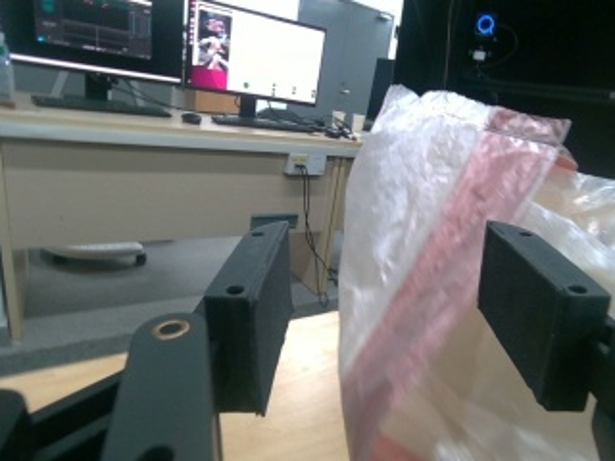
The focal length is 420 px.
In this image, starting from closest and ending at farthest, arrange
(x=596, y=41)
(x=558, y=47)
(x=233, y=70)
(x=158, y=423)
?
(x=158, y=423), (x=596, y=41), (x=558, y=47), (x=233, y=70)

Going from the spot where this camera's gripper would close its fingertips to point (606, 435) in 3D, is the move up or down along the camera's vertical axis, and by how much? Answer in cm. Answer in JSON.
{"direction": "down", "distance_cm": 2.5}

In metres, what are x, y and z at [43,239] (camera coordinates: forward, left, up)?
(1.382, 0.824, -0.027)

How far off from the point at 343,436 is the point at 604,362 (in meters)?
0.416

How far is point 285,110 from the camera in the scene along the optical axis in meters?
2.151

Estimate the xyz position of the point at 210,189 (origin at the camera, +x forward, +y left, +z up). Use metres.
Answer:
(1.564, 0.350, 0.151)

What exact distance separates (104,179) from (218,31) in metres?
0.774

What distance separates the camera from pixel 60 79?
6.155 ft

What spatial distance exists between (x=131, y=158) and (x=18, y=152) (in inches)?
11.54

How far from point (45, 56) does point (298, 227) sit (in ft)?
3.581

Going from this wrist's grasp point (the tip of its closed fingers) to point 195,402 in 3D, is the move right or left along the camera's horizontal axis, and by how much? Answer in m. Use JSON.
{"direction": "left", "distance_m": 0.034}

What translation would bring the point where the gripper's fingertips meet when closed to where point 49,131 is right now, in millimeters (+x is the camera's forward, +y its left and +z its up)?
(1149, 756, 292)

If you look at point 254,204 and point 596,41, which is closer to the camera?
point 596,41

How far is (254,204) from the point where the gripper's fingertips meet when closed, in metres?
1.580

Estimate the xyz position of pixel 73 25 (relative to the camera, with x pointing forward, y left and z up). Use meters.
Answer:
(1.532, 0.812, 0.718)

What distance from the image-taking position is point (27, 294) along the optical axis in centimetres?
168.1

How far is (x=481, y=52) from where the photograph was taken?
4.761ft

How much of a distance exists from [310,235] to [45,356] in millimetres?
1042

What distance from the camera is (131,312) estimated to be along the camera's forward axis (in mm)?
1654

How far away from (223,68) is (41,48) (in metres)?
0.626

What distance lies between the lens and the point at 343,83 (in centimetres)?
502.8

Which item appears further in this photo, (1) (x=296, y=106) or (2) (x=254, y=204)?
(1) (x=296, y=106)

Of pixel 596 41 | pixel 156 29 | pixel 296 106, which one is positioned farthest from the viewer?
pixel 296 106

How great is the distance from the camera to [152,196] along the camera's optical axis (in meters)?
1.484

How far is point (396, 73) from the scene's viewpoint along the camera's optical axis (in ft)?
4.706

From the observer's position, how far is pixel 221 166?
1.551m

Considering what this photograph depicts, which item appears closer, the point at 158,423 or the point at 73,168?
the point at 158,423
